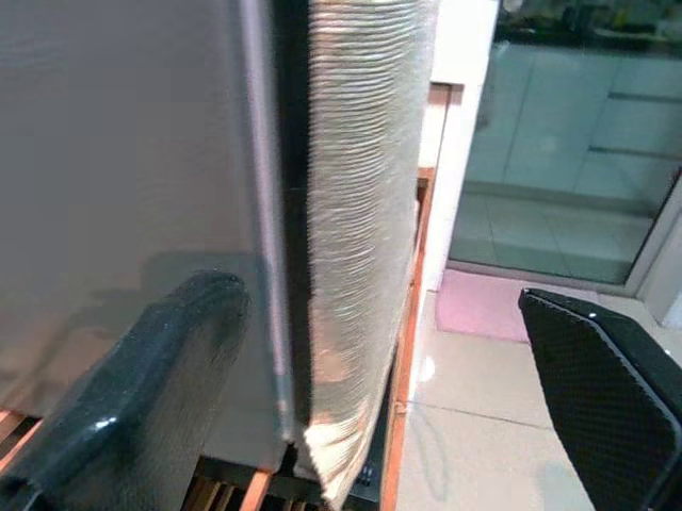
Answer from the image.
- Does the gap between the lens and the point at [372, 176] exceed 28 centimetres? Reply YES or NO.
- NO
- Please determine whether the point at [454, 479] is closer to the camera than the point at [130, 298]. Reply YES or NO.
- NO
- Give me the direct distance from the point at [372, 176] to the point at [342, 458]. No need to be exact. Spell it out.
- fifteen centimetres
- Would you say the point at [248, 236] or the point at [367, 104] is farther from the camera?
- the point at [248, 236]
- Where along the depth axis is the point at [655, 353], counting from the camera? No need to be exact. Spell it out.
- seven centimetres
